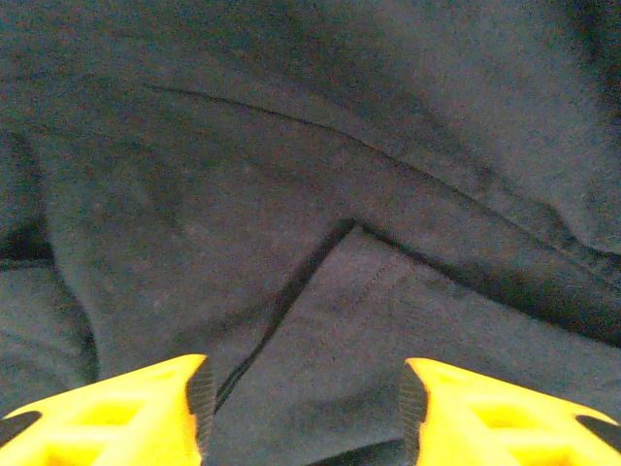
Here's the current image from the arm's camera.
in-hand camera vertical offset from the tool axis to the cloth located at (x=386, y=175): Up: 0.03 metres.
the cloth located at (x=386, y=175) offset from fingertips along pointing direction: 0.05 metres.
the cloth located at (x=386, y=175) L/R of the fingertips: Right.
